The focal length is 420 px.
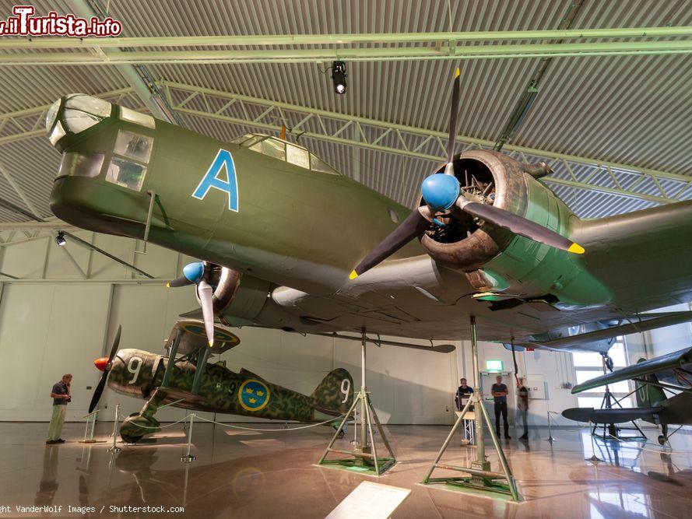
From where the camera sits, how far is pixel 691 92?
8.78 meters

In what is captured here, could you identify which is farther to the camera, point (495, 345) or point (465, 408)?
point (495, 345)

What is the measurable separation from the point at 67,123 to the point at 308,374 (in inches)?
579

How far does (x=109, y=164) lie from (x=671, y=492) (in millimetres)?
8307

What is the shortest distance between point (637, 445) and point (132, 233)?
13948 millimetres

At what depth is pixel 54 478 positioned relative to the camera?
19.7ft

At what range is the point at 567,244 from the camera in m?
3.87

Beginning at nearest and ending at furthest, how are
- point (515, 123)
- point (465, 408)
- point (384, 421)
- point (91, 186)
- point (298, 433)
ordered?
point (91, 186) < point (465, 408) < point (515, 123) < point (298, 433) < point (384, 421)

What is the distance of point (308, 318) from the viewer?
8228mm

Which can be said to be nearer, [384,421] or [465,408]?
[465,408]

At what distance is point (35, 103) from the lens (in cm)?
1185

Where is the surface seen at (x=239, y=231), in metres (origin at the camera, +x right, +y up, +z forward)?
(-1.32, 0.35, 5.17)

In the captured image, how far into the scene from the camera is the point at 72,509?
4.46 metres

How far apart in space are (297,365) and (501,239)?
14.8 m

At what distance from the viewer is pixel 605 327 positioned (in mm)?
10278

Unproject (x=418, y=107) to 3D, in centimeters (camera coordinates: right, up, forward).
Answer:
(182, 380, 1038)

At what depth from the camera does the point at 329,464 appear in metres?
7.25

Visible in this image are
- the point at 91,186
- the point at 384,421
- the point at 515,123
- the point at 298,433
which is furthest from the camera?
the point at 384,421

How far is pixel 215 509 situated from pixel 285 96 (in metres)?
9.48

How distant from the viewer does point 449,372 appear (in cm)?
1801

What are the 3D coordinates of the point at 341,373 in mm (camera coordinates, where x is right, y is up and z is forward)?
(-151, -3876, 14064)

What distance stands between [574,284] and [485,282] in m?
1.35

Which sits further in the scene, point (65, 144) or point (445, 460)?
point (445, 460)
